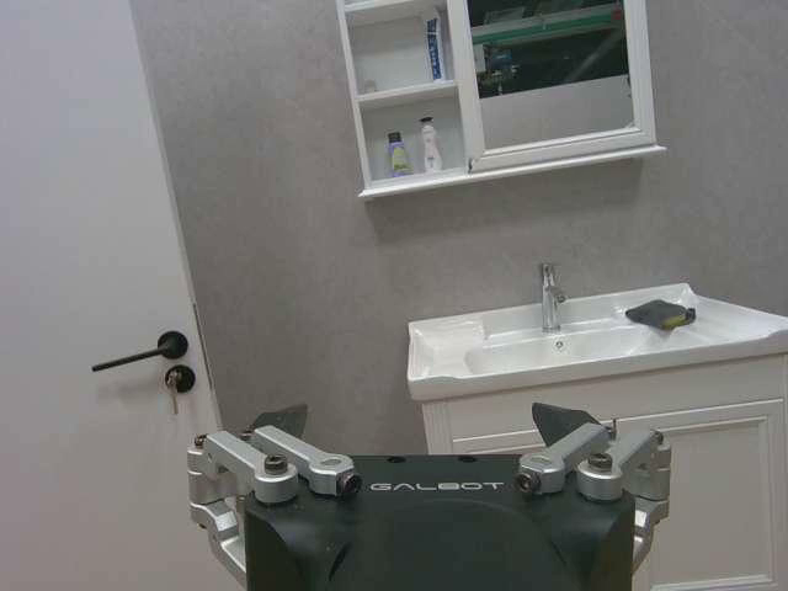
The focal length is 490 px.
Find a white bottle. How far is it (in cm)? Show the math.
Pixel: (434, 163)
Edge pixels: (426, 117), (434, 172)
Apparent size = √((434 − 426)² + (172 − 117)²) = 56 px
Physical size ≈ 10.7 cm
Distance from the camera = focal length × physical size / apparent size = 490 × 10.7 / 56 = 93.6 cm
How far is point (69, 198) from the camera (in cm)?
61.5
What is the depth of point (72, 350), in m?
0.639
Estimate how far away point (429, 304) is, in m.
1.044
